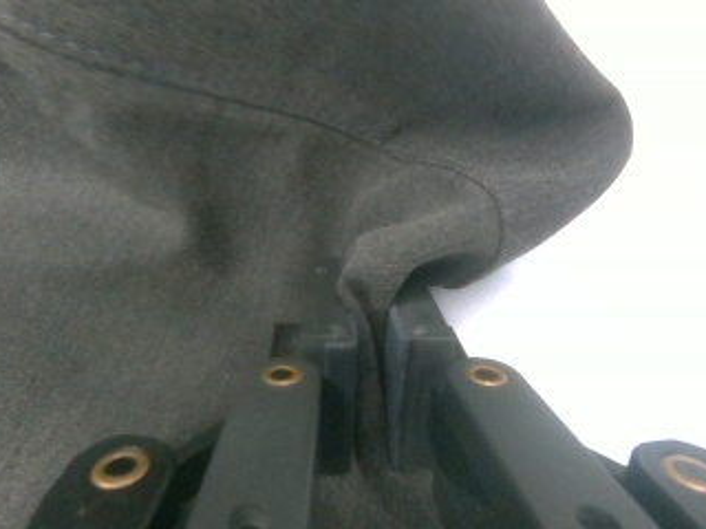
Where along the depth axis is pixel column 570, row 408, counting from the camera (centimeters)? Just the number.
12
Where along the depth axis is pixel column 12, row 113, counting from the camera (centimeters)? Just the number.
15
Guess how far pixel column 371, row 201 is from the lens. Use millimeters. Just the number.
124
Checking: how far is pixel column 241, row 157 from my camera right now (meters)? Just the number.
0.14
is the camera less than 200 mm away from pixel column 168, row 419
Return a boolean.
True
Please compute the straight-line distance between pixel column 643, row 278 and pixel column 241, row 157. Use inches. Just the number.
5
